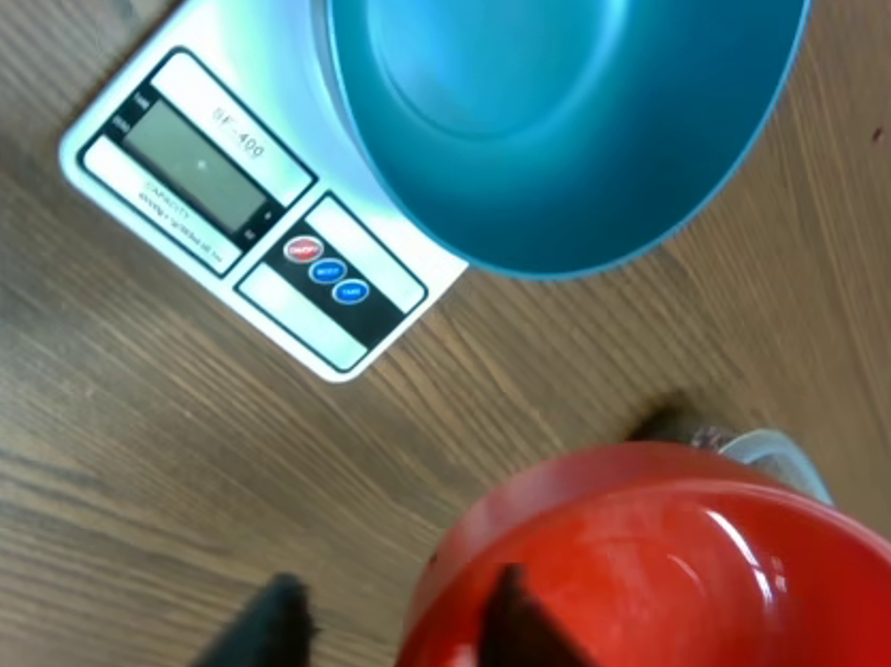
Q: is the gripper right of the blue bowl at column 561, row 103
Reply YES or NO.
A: NO
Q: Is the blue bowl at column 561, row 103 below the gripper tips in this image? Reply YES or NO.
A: NO
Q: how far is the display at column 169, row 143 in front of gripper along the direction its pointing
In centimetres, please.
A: 18.2 cm
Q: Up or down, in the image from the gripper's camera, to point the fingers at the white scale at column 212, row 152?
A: Up
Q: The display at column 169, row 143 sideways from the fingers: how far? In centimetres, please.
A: 8.3 cm left
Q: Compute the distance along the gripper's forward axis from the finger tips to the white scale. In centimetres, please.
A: 18.8 cm
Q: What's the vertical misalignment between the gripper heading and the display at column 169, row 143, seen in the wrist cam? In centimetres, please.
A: 3.6 cm up
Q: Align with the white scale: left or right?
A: Left
